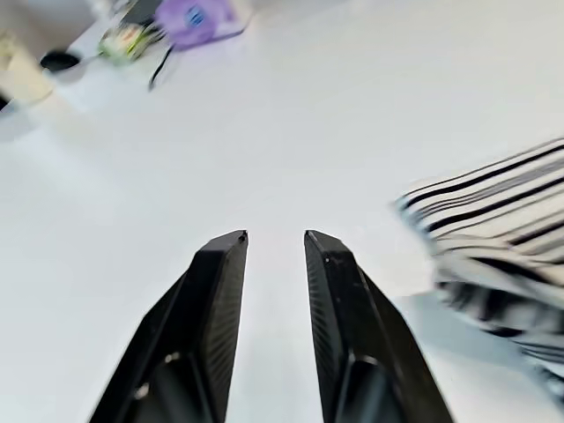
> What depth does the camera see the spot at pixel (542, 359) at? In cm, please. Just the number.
9.9
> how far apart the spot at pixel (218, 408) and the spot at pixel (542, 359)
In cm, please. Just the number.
11.9
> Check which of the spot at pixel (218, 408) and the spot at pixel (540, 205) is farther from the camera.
spot at pixel (540, 205)
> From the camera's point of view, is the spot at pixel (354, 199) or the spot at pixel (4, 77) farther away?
spot at pixel (4, 77)
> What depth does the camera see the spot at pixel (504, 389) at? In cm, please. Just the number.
9.8
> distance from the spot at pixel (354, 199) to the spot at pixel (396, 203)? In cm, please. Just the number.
2.5
